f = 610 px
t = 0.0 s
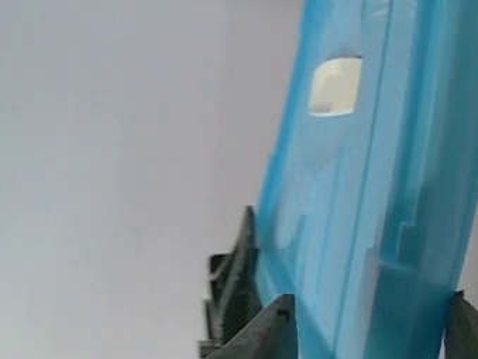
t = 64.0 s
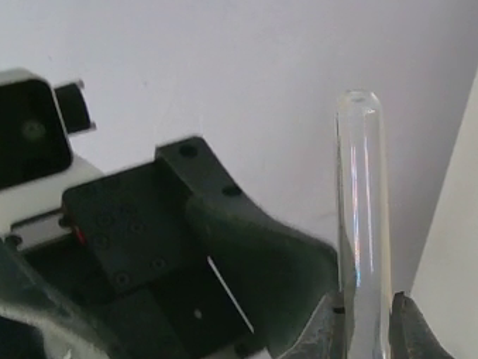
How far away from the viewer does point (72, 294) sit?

0.247 m.

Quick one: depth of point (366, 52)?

0.724 m.

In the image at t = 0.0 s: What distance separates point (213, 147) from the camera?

0.938 m.

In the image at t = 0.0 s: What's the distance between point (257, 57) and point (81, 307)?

0.444 m.

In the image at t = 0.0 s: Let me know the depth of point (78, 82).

0.969 m.

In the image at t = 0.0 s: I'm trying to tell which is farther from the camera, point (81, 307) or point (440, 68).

Point (81, 307).

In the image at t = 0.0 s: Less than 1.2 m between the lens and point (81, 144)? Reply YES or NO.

YES.

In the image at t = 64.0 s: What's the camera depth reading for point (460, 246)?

0.613 m.

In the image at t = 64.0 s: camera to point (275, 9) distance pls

0.710 m.

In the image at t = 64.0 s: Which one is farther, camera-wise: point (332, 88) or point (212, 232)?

Point (332, 88).

